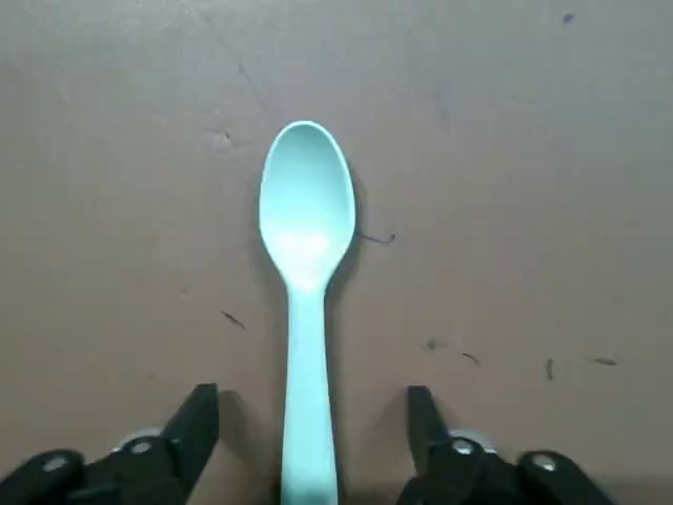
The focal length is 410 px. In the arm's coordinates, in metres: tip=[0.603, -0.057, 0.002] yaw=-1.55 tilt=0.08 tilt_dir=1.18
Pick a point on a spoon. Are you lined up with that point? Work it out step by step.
Spoon: pixel (305, 242)
Where the gripper would land: (315, 396)
Offset right in the picture ≈ -0.002 m
Offset up in the picture ≈ 0.060 m
Picture right, in the arm's axes = (cos(yaw), sin(yaw)) = (cos(-1.55), sin(-1.55)) = (0.021, -1.000)
Picture up, in the arm's axes = (-sin(yaw), cos(yaw)) = (1.000, 0.021)
Move = offset right × picture right + offset up × picture up = -0.002 × (0.021, -1.000) + 0.060 × (1.000, 0.021) = (0.060, 0.003) m
Goal = tip + move = (0.603, -0.057) + (0.060, 0.003) = (0.663, -0.054) m
Length of the move = √(0.060² + 0.003²) = 0.060 m
Lined up (within 0.02 m)? 0.060 ≥ 0.02, so no
